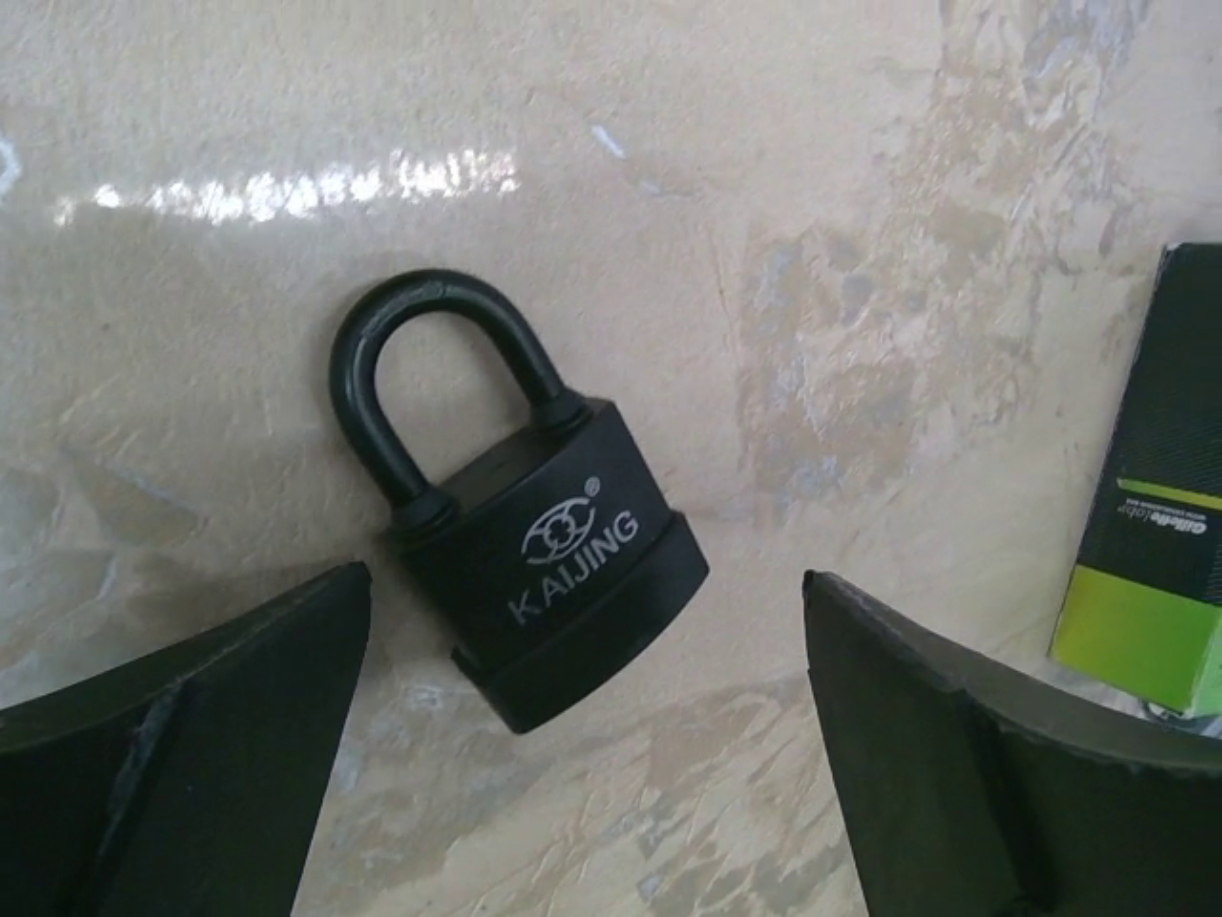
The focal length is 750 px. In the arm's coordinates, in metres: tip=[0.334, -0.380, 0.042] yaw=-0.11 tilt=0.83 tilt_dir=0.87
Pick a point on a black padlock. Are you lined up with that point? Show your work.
Black padlock: at (554, 554)
Spot straight below the gripper: (581, 586)
Gap right in the picture ≈ -0.006 m
Gap up in the picture ≈ 0.007 m
Picture right, in the arm's axes = (cos(yaw), sin(yaw)) = (cos(-0.11), sin(-0.11)) = (0.994, -0.110)
Picture up, in the arm's axes = (-sin(yaw), cos(yaw)) = (0.110, 0.994)
Move = gap right × picture right + gap up × picture up = -0.006 × (0.994, -0.110) + 0.007 × (0.110, 0.994) = (-0.005, 0.008) m
Target = tip + move = (0.334, -0.380) + (-0.005, 0.008) = (0.329, -0.372) m
Distance to move = √((-0.005)² + 0.008²) = 0.009 m
Lined up (within 0.02 m)? 0.009 < 0.02, so yes
